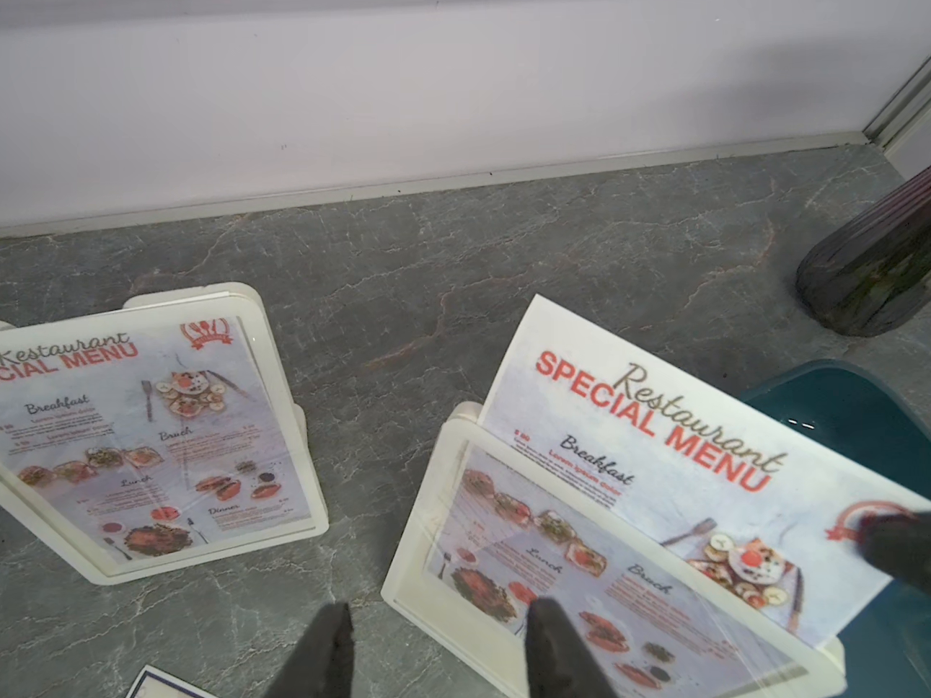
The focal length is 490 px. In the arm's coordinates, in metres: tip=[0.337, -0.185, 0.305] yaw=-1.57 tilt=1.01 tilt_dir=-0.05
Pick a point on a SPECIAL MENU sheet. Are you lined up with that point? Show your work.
SPECIAL MENU sheet: pixel (668, 454)
Spot straight below the gripper: (397, 658)
Gap right in the picture ≈ 0.084 m
Gap up in the picture ≈ 0.052 m
Picture right, in the arm's axes = (cos(yaw), sin(yaw)) = (cos(-1.57), sin(-1.57)) = (0.001, -1.000)
Picture up, in the arm's axes = (-sin(yaw), cos(yaw)) = (1.000, 0.001)
Move = gap right × picture right + gap up × picture up = 0.084 × (0.001, -1.000) + 0.052 × (1.000, 0.001) = (0.052, -0.084) m
New position = tip + move = (0.337, -0.185) + (0.052, -0.084) = (0.389, -0.269) m
Distance to move = √(0.052² + (-0.084)²) = 0.099 m
Lined up (within 0.02 m)? 0.099 ≥ 0.02, so no
